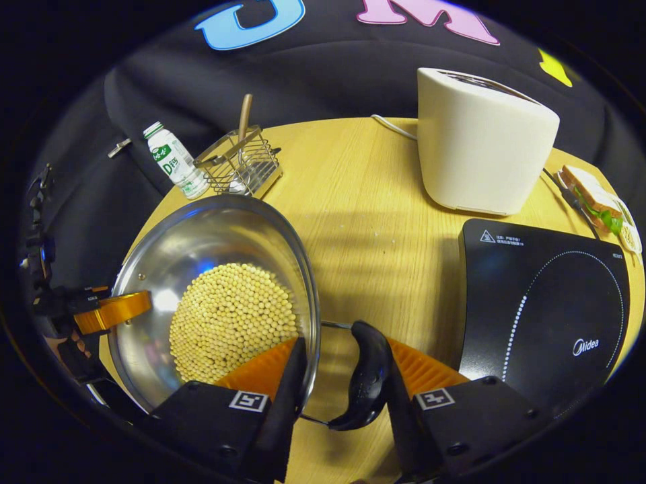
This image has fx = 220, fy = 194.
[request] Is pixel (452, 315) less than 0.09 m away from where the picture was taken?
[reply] no
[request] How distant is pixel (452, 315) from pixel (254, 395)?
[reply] about 17.8 cm
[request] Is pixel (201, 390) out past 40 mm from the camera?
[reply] yes
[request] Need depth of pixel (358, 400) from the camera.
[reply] about 7.9 cm
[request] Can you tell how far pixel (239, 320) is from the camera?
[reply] about 19.2 cm
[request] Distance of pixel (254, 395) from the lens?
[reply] about 6.5 cm
